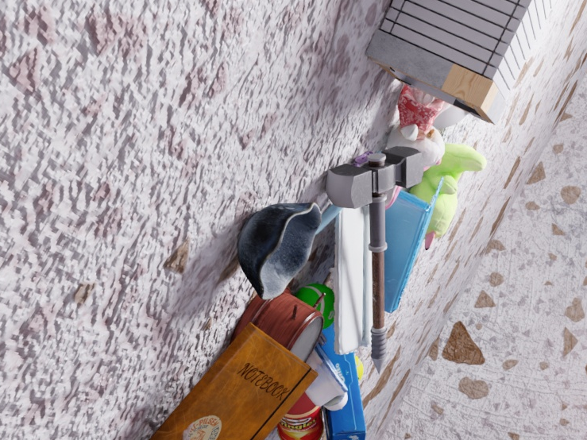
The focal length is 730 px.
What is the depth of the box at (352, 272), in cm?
102.9
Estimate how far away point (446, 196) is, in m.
1.243
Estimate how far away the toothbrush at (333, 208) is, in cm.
93.5
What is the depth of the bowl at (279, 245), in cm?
75.1
